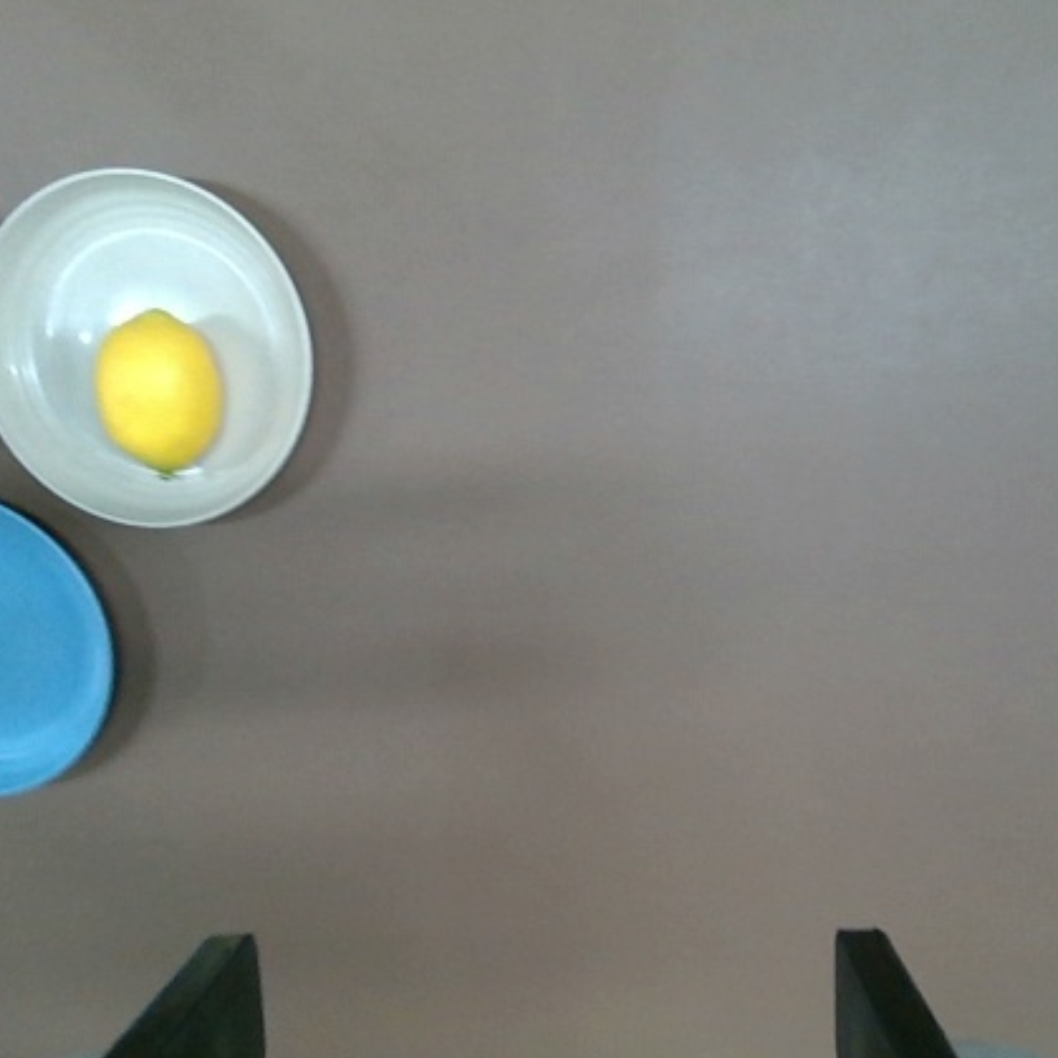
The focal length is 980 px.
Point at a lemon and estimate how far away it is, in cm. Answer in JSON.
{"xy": [157, 377], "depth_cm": 51.5}
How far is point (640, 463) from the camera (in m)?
0.565
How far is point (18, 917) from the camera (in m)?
0.648
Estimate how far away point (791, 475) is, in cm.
56.1
